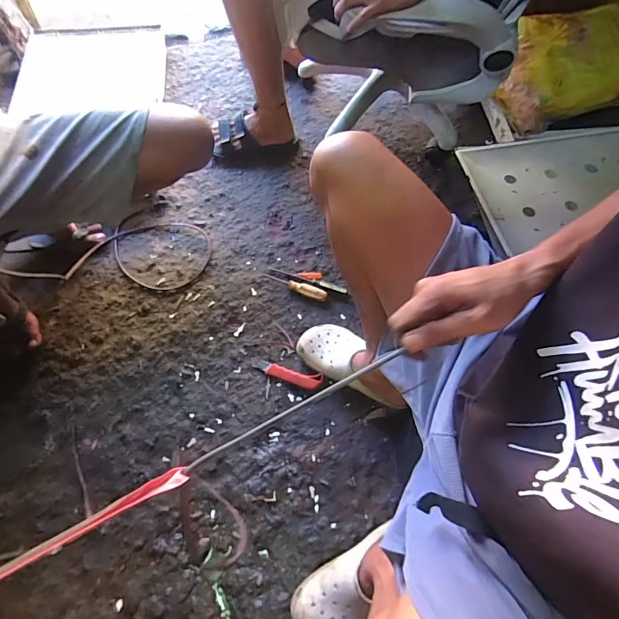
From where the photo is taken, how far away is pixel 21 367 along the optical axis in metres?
0.82

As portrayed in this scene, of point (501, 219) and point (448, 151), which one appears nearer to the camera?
point (501, 219)

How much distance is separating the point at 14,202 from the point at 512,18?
940 millimetres

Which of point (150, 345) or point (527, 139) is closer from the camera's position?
point (150, 345)

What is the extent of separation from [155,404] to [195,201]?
535mm

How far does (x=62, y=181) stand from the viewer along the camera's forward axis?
0.66 m

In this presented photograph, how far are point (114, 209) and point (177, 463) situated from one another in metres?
0.53

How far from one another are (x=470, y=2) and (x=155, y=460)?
1023 millimetres

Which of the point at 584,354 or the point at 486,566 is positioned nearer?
the point at 584,354

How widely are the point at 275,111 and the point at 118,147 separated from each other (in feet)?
1.50

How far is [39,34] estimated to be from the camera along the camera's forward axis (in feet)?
4.10

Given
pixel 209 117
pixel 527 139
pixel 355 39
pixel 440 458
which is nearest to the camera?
pixel 440 458

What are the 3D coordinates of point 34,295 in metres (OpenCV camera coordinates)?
(-0.648, -0.037, 0.876)

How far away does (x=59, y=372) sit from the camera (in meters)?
0.82

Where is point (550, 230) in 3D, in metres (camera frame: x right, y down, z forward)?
(0.526, -0.179, 0.854)

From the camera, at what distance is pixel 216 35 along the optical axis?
4.209 feet

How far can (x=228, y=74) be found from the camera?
47.90 inches

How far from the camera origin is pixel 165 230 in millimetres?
979

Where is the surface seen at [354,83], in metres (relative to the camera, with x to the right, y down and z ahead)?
(0.136, -0.708, 1.157)

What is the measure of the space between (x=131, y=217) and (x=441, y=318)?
910mm

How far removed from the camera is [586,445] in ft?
0.96

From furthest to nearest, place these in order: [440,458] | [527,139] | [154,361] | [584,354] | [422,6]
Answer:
1. [527,139]
2. [154,361]
3. [422,6]
4. [440,458]
5. [584,354]

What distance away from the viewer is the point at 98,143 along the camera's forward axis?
2.173 ft
